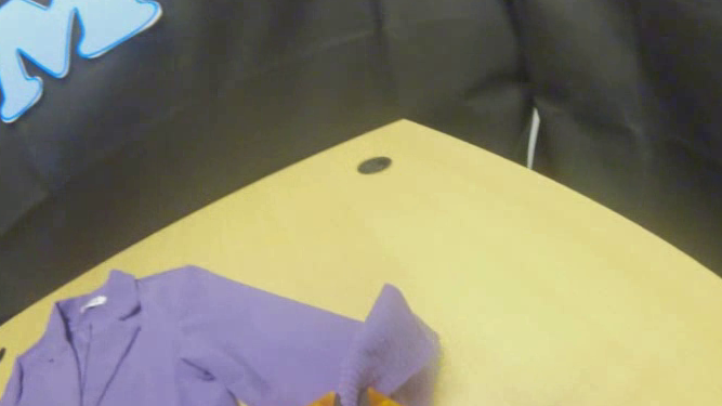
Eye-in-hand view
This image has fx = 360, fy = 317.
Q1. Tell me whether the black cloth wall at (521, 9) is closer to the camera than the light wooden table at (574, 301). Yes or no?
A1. no

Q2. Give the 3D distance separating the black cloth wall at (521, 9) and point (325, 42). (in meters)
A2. 0.363 meters

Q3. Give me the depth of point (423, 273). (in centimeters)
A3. 32.2 centimeters

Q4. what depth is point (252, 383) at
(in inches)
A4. 9.5 inches

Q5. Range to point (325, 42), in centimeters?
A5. 53.9 centimeters

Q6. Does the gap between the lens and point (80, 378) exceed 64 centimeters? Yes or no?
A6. no

